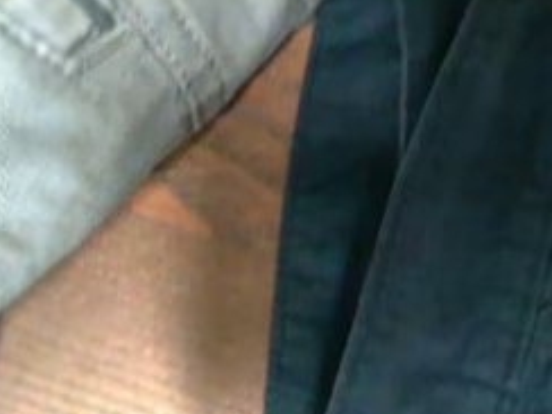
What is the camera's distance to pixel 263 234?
0.653 feet

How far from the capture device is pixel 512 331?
0.20 m

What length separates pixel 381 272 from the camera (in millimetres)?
195

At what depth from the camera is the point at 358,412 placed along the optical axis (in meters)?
0.19

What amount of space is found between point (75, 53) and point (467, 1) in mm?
106

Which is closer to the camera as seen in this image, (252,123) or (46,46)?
(46,46)

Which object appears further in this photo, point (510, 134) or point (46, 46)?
point (510, 134)

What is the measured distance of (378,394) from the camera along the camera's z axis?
0.619 feet

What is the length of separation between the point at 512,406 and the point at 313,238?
2.80 inches

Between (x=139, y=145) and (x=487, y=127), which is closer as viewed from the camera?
(x=139, y=145)

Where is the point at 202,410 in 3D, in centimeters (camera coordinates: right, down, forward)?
(-1.9, 5.3, 19.2)

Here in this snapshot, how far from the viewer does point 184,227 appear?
0.654 ft

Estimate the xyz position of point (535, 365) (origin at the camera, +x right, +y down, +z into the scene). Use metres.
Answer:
(0.072, 0.044, 0.193)

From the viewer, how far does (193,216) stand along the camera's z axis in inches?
7.87

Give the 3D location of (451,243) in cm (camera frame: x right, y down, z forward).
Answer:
(4.8, 1.0, 19.7)

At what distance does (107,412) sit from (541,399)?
0.12 metres

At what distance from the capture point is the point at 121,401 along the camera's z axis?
0.631 ft

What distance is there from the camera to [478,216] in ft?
0.65

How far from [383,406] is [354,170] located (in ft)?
0.21

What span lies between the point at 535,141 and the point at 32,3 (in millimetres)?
131

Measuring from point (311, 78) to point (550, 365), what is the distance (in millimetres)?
103
